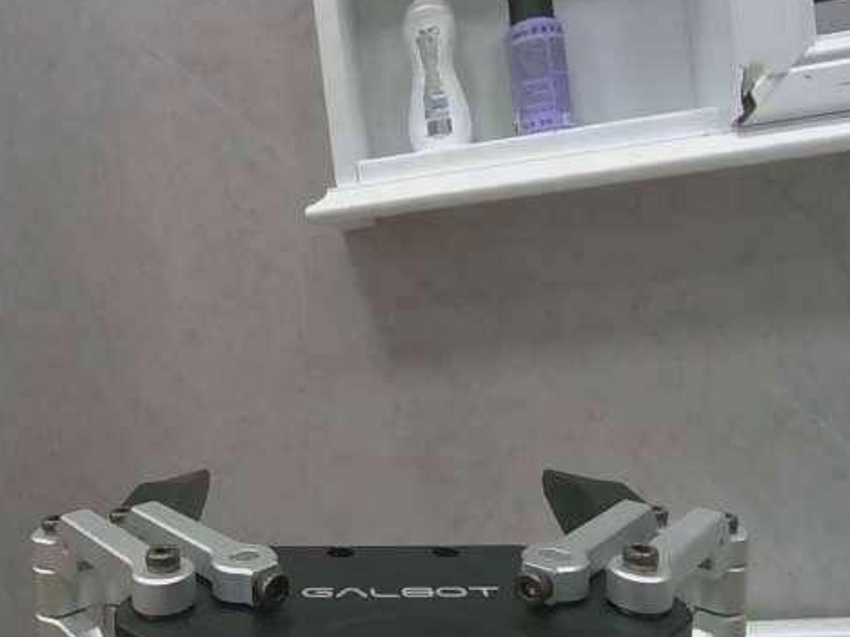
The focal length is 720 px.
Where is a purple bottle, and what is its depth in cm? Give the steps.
Location: (538, 64)
Edge pixels: (508, 60), (564, 55)
Size in pixels = √((564 - 508)² + (60 - 55)²) = 56 px
Physical size ≈ 4.2 cm
Depth = focal length · physical size / size in pixels = 720 · 4.2 / 56 = 54.0 cm
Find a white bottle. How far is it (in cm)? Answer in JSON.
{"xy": [440, 115], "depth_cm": 55.5}
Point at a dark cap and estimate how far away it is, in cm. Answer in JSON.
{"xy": [529, 0], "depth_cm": 54.5}
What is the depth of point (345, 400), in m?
0.656
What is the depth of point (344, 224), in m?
0.639
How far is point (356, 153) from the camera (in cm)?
54.0
